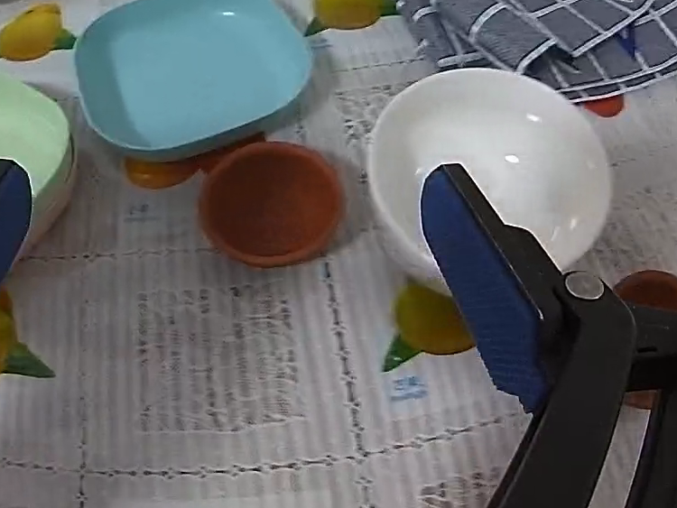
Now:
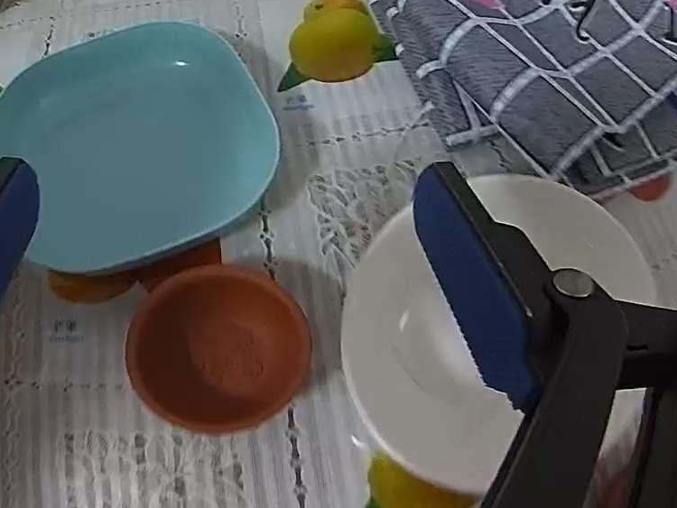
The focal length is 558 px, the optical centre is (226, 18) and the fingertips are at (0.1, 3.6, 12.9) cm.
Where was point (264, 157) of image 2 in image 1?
[298, 71]
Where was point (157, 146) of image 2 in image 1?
[211, 71]
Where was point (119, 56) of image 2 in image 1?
[178, 7]
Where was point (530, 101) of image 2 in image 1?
[499, 24]
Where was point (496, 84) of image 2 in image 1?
[473, 14]
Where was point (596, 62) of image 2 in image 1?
[555, 10]
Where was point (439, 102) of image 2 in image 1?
[431, 38]
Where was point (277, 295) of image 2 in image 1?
[314, 161]
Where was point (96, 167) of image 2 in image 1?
[161, 87]
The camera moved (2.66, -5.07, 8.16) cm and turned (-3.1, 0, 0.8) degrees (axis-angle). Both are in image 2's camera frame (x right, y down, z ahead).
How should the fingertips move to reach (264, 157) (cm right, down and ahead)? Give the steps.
Same point in image 1: (298, 71)
Lens distortion: small
Corrected for the turn = (298, 71) rotated by (3.1, 0, -0.8) degrees = (298, 40)
Disparity in y = 40 − 157 = -117 px
Pixels from centre = 40 − 18 = 22 px
Depth = (focal length × move down − pixels from centre × move ahead) / disparity = (558 × (-5.07) − 22 × 8.16) / (-117) = (-2829.06 − 179.52) / (-117) = -3008.58 / (-117) = 25.7 cm
Right of the camera ≈ 1.8 cm
Down from the camera ≈ 6.6 cm
From the fingertips = (right, down, depth) − fingertips = (1.8, 6.6, 25.7) − (0.1, 3.6, 12.9) = (1.7, 3.0, 12.8) cm
Between the fingers? no
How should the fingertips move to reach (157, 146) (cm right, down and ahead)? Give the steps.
Same point in image 1: (211, 71)
Lens distortion: small
Corrected for the turn = (211, 71) rotated by (3.1, 0, -0.8) degrees = (212, 41)
Disparity in y = 41 − 146 = -105 px
Pixels from centre = 41 − 18 = 23 px
Depth = (focal length × move down − pixels from centre × move ahead) / disparity = (558 × (-5.07) − 23 × 8.16) / (-105) = (-2829.06 − 187.68) / (-105) = -3016.74 / (-105) = 28.7 cm
Right of the camera ≈ -3.7 cm
Down from the camera ≈ 6.8 cm
From the fingertips = (right, down, depth) − fingertips = (-3.7, 6.8, 28.7) − (0.1, 3.6, 12.9) = (-3.8, 3.2, 15.8) cm
Between the fingers? no
